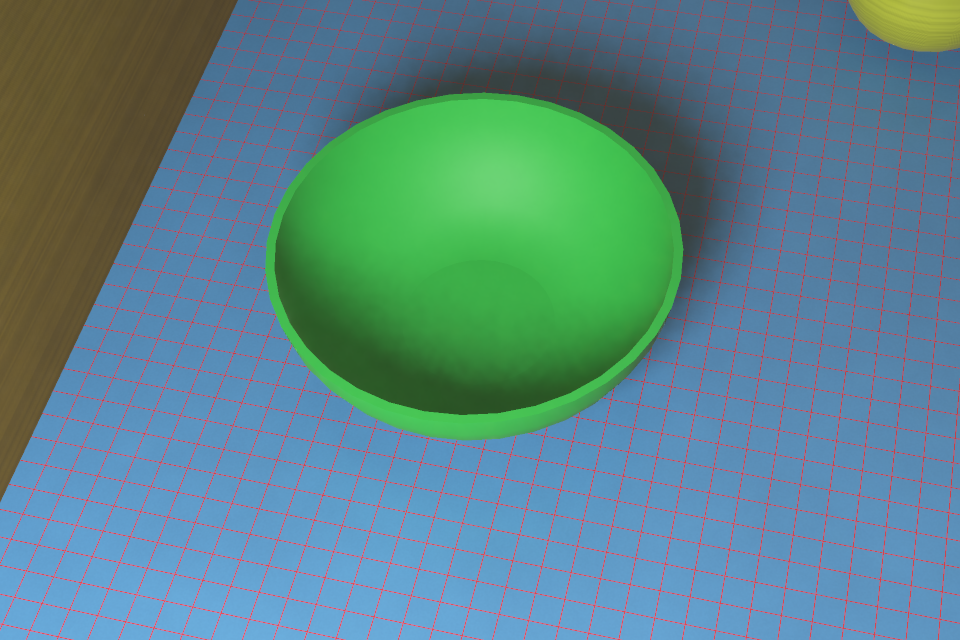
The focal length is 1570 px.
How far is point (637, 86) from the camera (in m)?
0.613
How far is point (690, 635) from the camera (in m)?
0.480
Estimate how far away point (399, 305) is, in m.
0.551
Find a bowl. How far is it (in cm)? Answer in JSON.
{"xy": [474, 264], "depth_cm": 56.1}
